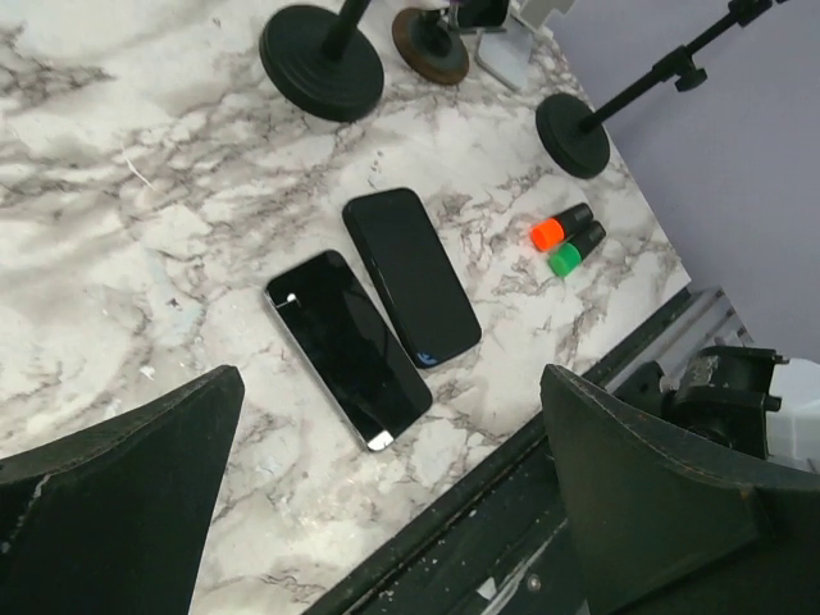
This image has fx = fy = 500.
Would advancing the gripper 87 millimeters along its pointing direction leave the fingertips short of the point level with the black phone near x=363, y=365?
Yes.

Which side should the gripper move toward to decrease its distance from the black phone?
Left.

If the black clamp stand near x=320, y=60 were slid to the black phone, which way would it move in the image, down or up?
Down.

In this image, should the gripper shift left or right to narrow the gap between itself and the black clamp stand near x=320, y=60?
Left.

